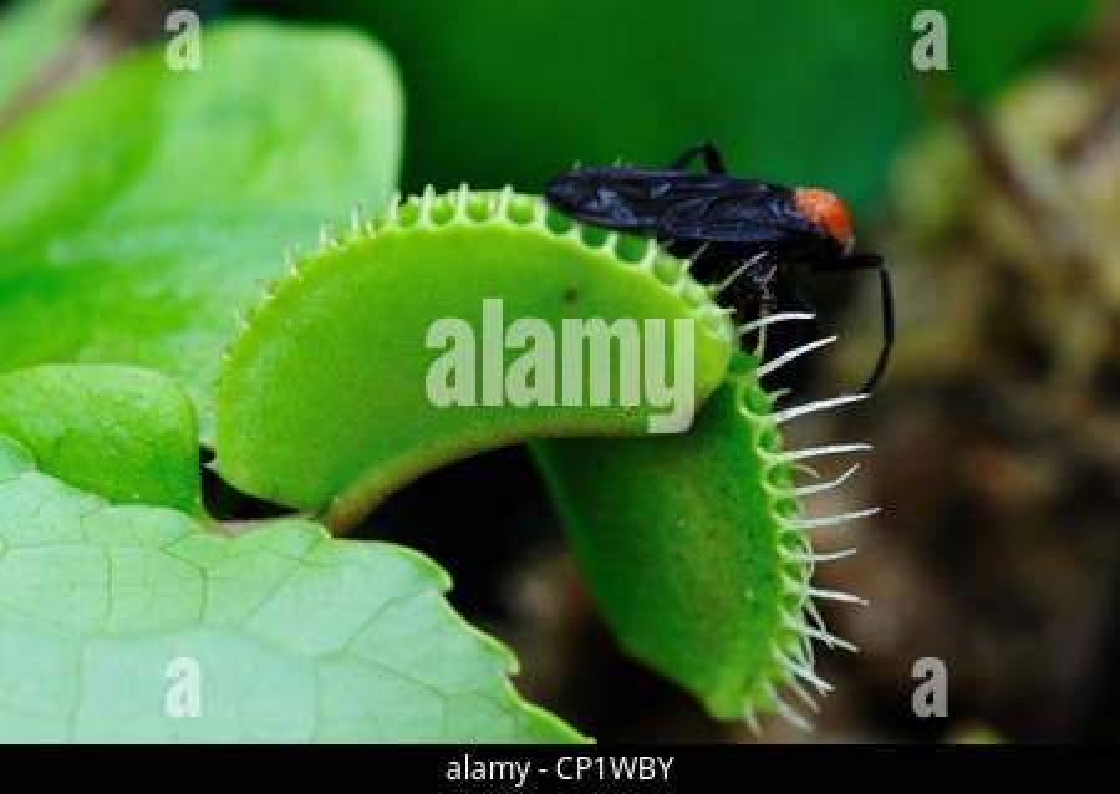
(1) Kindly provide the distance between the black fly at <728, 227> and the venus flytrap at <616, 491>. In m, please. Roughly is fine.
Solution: Around 0.01 metres, point to point.
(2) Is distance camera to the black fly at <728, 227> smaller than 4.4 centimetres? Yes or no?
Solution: no
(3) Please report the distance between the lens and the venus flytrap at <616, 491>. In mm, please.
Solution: The depth is 67 millimetres.
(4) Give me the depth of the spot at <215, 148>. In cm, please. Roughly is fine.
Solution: It's 9 centimetres away.
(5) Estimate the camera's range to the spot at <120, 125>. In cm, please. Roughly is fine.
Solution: It's roughly 9 centimetres from the lens.
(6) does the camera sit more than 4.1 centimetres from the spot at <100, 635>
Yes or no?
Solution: yes
